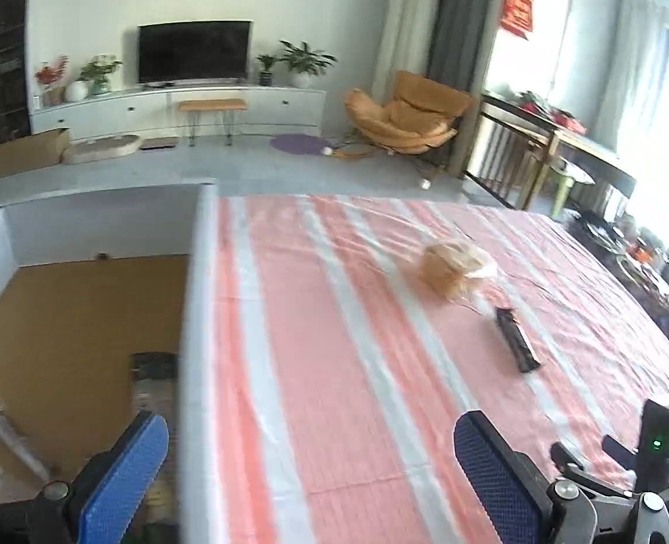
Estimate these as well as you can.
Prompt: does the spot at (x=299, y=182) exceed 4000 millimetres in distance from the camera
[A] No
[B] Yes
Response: A

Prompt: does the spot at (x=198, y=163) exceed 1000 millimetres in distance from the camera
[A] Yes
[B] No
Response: A

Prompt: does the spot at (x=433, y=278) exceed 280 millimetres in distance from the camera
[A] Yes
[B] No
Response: A

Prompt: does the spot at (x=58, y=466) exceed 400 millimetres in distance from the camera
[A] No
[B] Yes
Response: A

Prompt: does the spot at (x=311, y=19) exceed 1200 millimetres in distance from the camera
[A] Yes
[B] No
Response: A

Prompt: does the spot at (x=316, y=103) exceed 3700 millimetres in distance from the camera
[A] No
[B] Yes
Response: A

